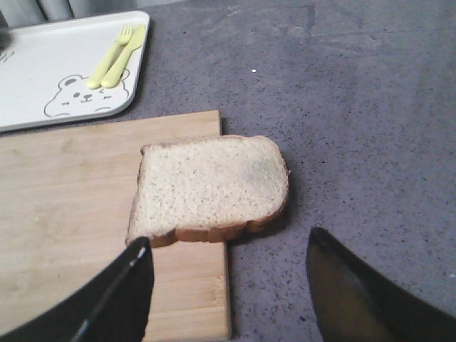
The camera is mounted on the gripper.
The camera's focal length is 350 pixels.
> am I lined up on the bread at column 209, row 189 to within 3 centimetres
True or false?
false
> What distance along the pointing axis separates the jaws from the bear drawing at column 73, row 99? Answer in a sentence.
The approach depth from the fingertips to the bear drawing at column 73, row 99 is about 38.0 centimetres.
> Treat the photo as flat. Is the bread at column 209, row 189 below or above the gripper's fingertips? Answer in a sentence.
In the photo, the bread at column 209, row 189 is above the gripper's fingertips.
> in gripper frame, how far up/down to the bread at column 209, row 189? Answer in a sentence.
The up/down offset of the bread at column 209, row 189 from the tool axis, in the gripper's frame, is 5.8 centimetres down.
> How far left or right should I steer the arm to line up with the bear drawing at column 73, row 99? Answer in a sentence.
Relative to the jaws, the side-to-side position of the bear drawing at column 73, row 99 is 21.2 centimetres to the left.
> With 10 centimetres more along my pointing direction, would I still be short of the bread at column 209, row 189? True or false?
true
